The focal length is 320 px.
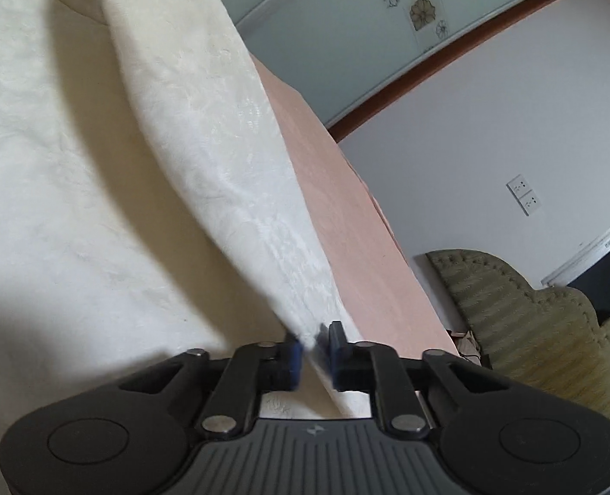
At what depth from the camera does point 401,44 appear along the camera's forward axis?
116.8 centimetres

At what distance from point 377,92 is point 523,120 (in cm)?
72.3

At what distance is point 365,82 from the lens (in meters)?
1.333

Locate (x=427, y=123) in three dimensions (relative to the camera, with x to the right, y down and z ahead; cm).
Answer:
(57.0, -58.9, 136.3)

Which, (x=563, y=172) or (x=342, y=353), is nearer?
(x=342, y=353)

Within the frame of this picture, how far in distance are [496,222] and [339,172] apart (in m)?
1.004

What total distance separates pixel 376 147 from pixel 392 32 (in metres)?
0.567

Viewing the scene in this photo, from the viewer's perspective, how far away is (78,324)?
92 millimetres

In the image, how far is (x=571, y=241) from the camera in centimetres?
104.3

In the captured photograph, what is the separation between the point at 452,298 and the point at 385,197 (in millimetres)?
545

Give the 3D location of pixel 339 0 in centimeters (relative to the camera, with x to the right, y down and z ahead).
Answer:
(10.5, -82.7, 84.0)

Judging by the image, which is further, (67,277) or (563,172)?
(563,172)

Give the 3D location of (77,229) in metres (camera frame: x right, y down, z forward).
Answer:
(-0.087, -0.008, 0.101)

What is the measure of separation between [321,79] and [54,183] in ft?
4.242

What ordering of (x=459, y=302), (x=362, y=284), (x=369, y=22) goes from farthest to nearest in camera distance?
(x=459, y=302) > (x=369, y=22) > (x=362, y=284)

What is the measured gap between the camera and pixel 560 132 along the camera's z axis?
3.518 feet

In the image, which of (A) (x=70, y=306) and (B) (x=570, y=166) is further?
(B) (x=570, y=166)

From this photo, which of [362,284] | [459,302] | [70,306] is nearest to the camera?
[70,306]

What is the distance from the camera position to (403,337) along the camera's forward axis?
1.161 ft

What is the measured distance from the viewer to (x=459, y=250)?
1.252 metres

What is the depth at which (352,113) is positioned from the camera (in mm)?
1480

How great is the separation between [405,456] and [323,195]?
1.215 feet

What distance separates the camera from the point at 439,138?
133.7 cm
